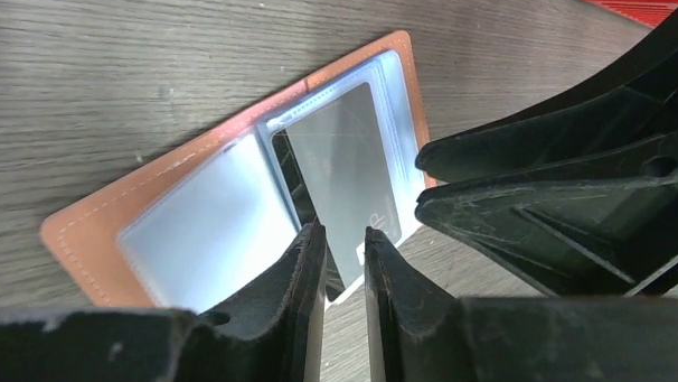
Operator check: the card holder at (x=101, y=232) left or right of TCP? left
